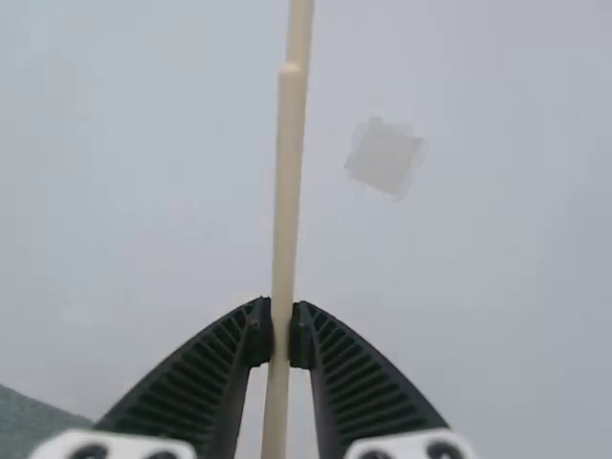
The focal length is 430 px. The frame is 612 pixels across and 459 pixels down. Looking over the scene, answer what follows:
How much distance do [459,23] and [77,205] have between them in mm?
397

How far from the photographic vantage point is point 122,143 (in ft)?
1.374

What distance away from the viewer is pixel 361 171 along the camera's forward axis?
1.312 feet

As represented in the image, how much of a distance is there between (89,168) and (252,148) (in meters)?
0.165

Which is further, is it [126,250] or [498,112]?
[126,250]

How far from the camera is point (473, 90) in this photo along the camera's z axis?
381 millimetres

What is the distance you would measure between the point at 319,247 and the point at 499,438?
262 mm

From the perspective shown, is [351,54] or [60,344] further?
[60,344]

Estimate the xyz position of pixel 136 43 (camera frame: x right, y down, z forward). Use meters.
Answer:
(-0.166, -0.173, 0.402)

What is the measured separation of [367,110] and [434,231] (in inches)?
5.04

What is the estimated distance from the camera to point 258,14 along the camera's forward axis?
15.39 inches

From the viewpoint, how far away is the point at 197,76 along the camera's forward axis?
1.319 ft

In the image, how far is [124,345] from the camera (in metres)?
0.454

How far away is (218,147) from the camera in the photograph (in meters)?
0.411

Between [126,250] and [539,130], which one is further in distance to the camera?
[126,250]

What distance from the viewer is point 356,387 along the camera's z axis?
0.300 ft

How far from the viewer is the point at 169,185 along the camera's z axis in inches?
16.58

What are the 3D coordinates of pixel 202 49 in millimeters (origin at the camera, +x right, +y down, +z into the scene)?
(-103, -166, 398)

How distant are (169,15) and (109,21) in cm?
5.8

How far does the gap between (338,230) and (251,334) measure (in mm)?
303

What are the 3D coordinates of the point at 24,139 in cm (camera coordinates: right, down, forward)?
(-28.7, -9.0, 42.7)
